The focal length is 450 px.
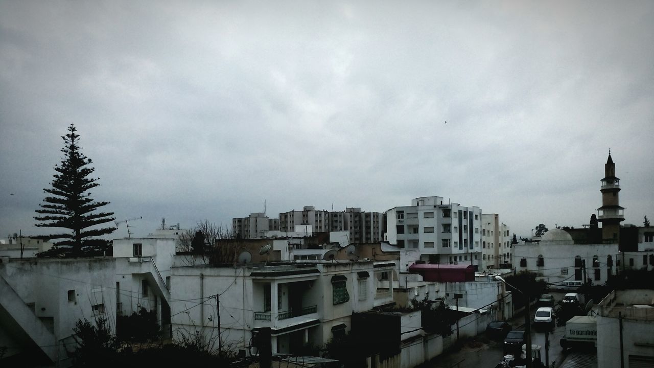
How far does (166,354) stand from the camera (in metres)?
12.4

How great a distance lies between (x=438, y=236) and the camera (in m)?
54.5

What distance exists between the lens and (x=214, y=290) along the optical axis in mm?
20922

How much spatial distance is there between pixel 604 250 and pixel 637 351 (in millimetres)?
31077

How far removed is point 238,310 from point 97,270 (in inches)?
297

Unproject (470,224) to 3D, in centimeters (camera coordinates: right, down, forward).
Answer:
(1878, 532, 5941)

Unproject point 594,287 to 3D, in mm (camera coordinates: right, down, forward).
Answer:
(21889, 8451, 37031)

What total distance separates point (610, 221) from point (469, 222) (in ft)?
51.2

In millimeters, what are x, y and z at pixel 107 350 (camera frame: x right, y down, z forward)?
(-6842, 5173, 14102)

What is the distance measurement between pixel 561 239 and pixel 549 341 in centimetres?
2262

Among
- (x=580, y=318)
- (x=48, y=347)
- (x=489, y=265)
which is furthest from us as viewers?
(x=489, y=265)

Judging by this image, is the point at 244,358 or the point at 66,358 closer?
the point at 244,358

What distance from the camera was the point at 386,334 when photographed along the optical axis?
21578 millimetres

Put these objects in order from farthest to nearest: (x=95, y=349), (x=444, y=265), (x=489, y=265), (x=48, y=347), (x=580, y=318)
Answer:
(x=489, y=265)
(x=444, y=265)
(x=580, y=318)
(x=48, y=347)
(x=95, y=349)

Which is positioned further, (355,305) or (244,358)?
(355,305)

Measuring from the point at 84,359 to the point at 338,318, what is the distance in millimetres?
11355

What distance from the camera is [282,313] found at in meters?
19.6

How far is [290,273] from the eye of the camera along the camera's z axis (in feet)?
66.2

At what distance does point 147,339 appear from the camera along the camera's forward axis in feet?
80.3

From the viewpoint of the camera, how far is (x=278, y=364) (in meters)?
15.9

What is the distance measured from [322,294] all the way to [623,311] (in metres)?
12.1

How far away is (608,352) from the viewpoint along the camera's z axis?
16547mm

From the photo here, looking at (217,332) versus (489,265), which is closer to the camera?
(217,332)
